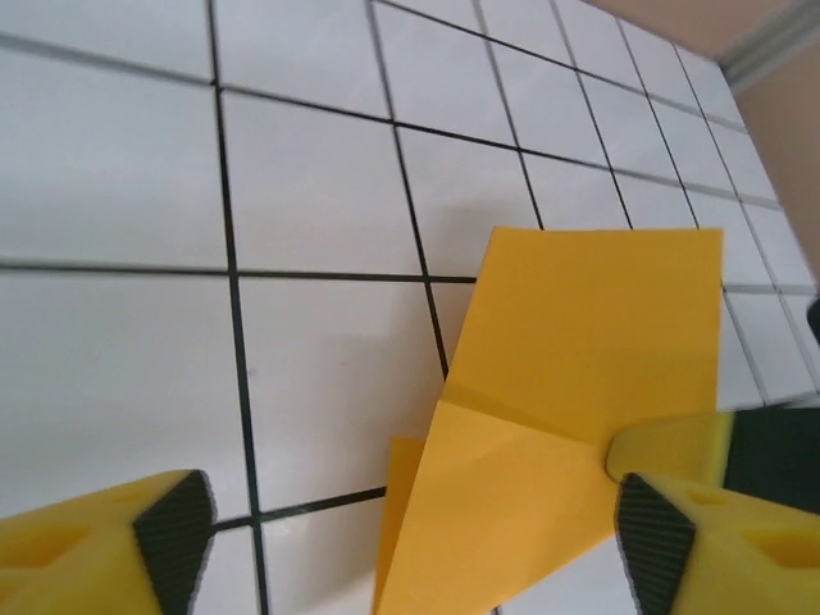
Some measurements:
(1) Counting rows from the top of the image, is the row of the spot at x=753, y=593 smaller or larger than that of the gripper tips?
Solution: larger
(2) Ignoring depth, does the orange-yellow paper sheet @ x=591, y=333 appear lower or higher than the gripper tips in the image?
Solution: higher
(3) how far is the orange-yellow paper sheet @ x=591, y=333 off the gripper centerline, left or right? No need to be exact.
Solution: right by 7 centimetres
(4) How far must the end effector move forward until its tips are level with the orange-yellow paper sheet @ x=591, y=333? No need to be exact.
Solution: 10 centimetres
